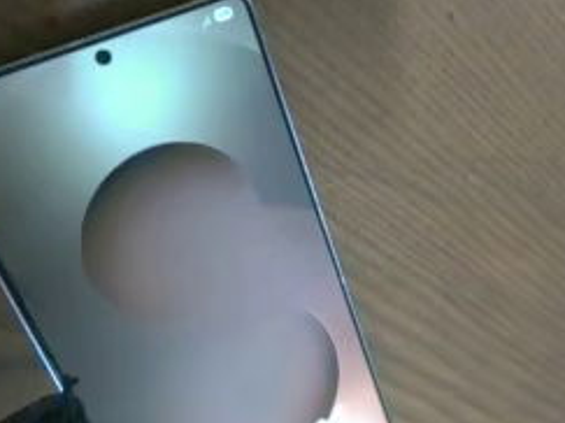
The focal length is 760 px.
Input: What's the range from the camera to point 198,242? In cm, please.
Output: 19.9 centimeters.
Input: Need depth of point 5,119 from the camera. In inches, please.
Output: 6.8 inches.
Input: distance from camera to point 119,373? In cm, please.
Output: 19.6 centimeters.
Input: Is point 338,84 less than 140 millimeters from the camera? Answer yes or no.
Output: No.
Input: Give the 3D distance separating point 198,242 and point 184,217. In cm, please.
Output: 0.8 centimeters.
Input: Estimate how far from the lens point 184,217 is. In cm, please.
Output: 19.6 centimeters.
